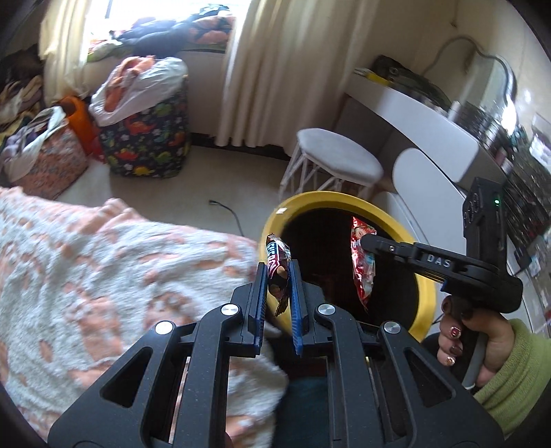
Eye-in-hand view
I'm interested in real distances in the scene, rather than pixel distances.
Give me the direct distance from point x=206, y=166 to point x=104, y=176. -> The distance of point x=206, y=166 from point x=104, y=176 is about 63.7 centimeters.
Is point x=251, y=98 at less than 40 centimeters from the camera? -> No
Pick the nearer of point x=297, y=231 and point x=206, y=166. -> In the comparison between point x=297, y=231 and point x=206, y=166, the closer to the camera is point x=297, y=231.
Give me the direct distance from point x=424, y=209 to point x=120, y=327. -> The real-world distance between point x=424, y=209 and point x=120, y=327 is approximately 71.7 centimeters.
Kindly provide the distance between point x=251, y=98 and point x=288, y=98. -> Between point x=251, y=98 and point x=288, y=98, the distance is 21.3 centimeters.
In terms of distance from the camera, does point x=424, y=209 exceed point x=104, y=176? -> No
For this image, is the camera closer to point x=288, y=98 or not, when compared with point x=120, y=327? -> No
